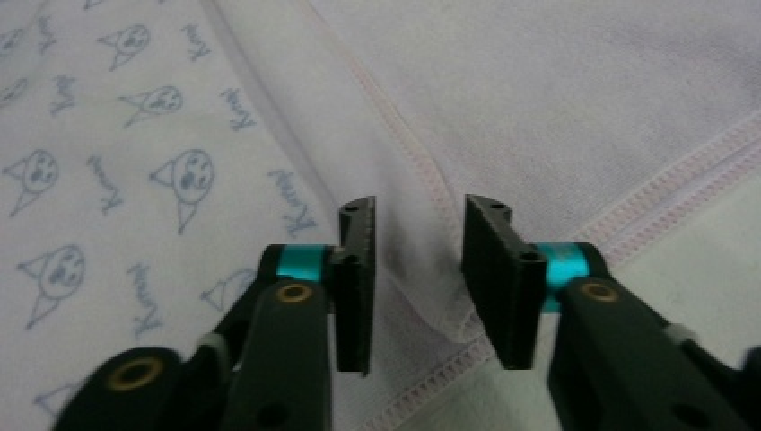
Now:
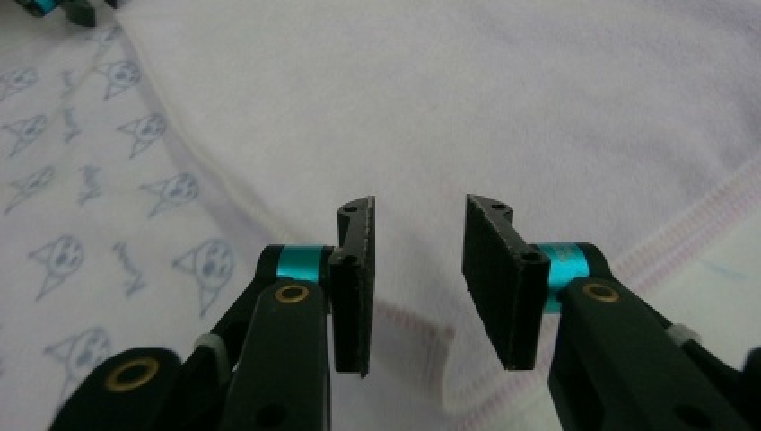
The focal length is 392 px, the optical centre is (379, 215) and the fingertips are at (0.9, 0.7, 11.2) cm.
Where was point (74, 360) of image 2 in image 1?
[47, 277]
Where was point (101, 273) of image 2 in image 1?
[76, 189]
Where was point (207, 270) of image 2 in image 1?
[185, 182]
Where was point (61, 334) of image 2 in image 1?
[35, 252]
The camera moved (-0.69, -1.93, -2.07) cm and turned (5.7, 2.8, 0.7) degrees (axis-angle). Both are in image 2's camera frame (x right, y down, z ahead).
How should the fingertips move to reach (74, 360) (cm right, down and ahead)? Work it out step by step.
Match in image 1: (47, 277)
Lens distortion: small
Corrected for the turn = (47, 277) rotated by (-5.7, -2.8, -0.7) degrees = (6, 326)
Disparity in x = 6 − 74 = -68 px
Pixels from centre = 6 − 379 = -373 px
Depth = (focal length × move right − pixels from centre × move ahead) ÷ disparity = (392 × (-0.69) − (-373) × (-2.07)) ÷ (-68) = (-270.48 − 772.11) ÷ (-68) = -1042.59 ÷ (-68) = 15.3 cm
Right of the camera ≈ -12.1 cm
Down from the camera ≈ 5.7 cm
From the fingertips = (right, down, depth) − fingertips = (-12.1, 5.7, 15.3) − (0.9, 0.7, 11.2) = (-13.0, 5.0, 4.1) cm
If I closed now, would that point be between the fingertips? no
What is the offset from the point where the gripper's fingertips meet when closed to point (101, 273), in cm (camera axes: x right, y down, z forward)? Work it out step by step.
Match in image 1: (76, 189)
Lens distortion: small
Corrected for the turn = (76, 189) rotated by (-5.7, -2.8, -0.7) degrees = (45, 232)
Disparity in x = 45 − 101 = -56 px
Pixels from centre = 45 − 379 = -334 px
Depth = (focal length × move right − pixels from centre × move ahead) ÷ disparity = (392 × (-0.69) − (-334) × (-2.07)) ÷ (-56) = (-270.48 − 691.38) ÷ (-56) = -961.86 ÷ (-56) = 17.2 cm
Right of the camera ≈ -12.4 cm
Down from the camera ≈ 2.6 cm
From the fingertips = (right, down, depth) − fingertips = (-12.4, 2.6, 17.2) − (0.9, 0.7, 11.2) = (-13.3, 1.9, 6.0) cm
If I closed now, would that point be between the fingertips? no
